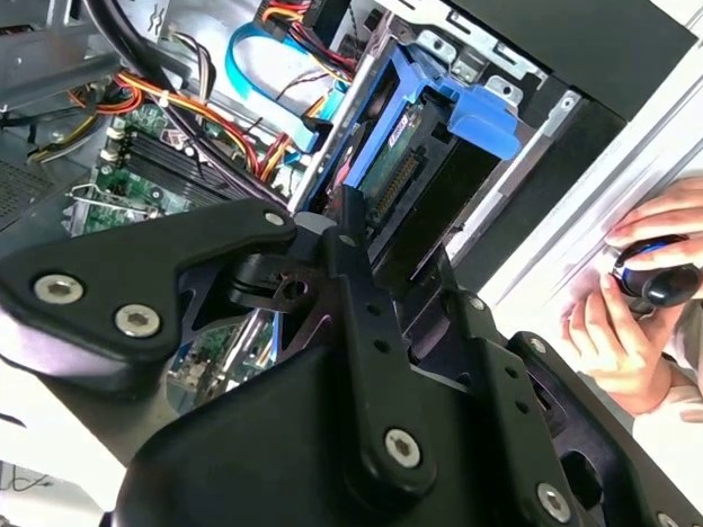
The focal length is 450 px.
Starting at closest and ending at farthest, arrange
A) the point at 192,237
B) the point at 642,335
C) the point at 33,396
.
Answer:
the point at 33,396 < the point at 192,237 < the point at 642,335

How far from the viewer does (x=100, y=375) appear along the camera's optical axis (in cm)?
6.3

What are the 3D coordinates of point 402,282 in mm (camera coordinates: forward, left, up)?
(140, -16, -6)

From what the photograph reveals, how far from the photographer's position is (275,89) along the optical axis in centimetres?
34.5

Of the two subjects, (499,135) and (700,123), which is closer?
(499,135)

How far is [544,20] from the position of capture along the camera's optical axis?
0.532 feet

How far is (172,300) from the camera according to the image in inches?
2.90

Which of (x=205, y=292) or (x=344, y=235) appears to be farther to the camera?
(x=344, y=235)

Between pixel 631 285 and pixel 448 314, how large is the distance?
1.156 ft

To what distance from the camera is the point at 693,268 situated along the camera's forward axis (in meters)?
0.363

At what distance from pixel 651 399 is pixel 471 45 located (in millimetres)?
535

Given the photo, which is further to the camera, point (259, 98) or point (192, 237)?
point (259, 98)

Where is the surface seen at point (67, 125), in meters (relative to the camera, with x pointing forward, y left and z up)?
(0.348, 0.225, 0.109)

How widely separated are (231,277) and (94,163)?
347mm

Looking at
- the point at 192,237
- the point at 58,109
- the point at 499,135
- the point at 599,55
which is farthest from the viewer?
the point at 58,109

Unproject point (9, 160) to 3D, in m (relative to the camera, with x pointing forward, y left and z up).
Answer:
(0.340, 0.265, 0.080)

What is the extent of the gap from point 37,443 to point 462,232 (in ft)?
0.615

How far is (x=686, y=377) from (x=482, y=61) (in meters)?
0.554

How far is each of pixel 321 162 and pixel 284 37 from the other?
58 mm

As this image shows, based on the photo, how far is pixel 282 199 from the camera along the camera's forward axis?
29.8 centimetres

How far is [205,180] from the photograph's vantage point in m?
0.364

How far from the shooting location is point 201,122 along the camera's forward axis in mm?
292

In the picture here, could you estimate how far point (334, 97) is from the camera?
0.269m
